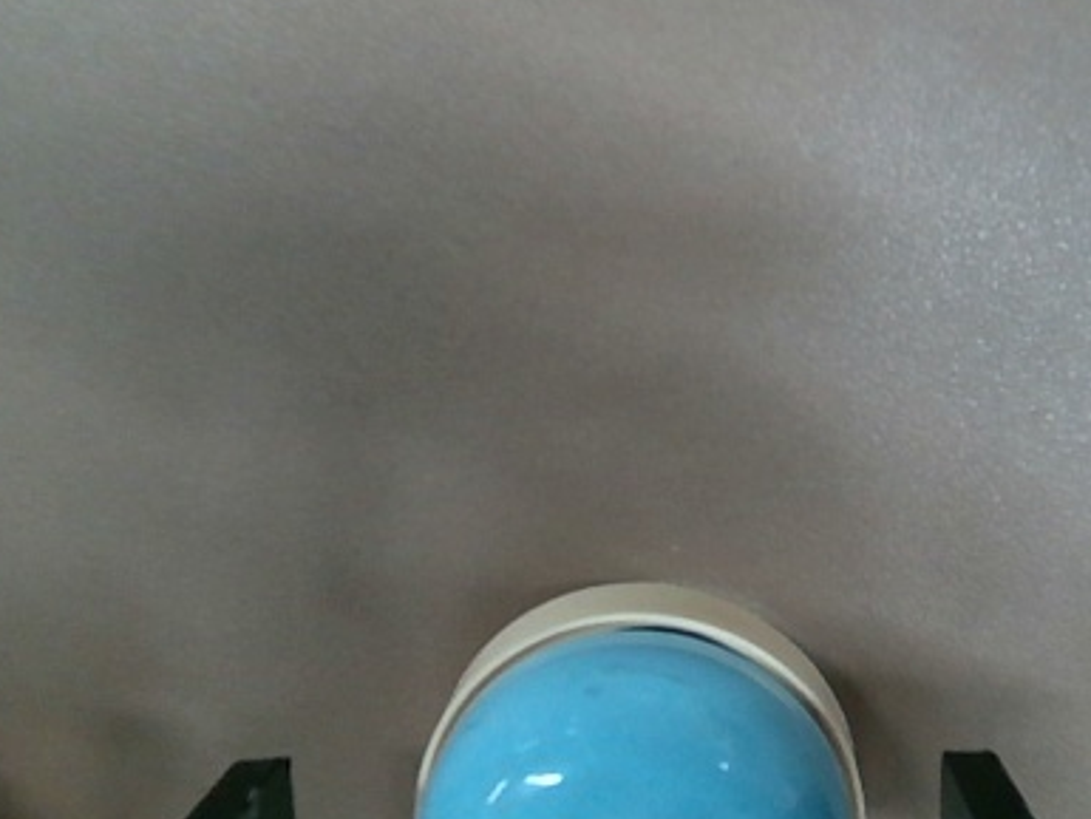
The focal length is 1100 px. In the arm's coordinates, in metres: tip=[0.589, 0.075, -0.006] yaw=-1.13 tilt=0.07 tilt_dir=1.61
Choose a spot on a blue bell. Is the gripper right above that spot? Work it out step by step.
Blue bell: at (630, 752)
Where the gripper would land: (616, 774)
Offset right in the picture ~ 0.006 m
Offset up in the picture ~ 0.017 m
Picture right, in the arm's axes = (cos(yaw), sin(yaw)) = (cos(-1.13), sin(-1.13)) = (0.427, -0.904)
Picture up, in the arm's axes = (-sin(yaw), cos(yaw)) = (0.904, 0.427)
Move = offset right * picture right + offset up * picture up = 0.006 * (0.427, -0.904) + 0.017 * (0.904, 0.427) = (0.018, 0.002) m
Target = tip + move = (0.589, 0.075) + (0.018, 0.002) = (0.607, 0.077) m
Distance to move = sqrt(0.018**2 + 0.002**2) = 0.018 m
Lined up (within 0.02 m)? 0.018 < 0.02, so yes
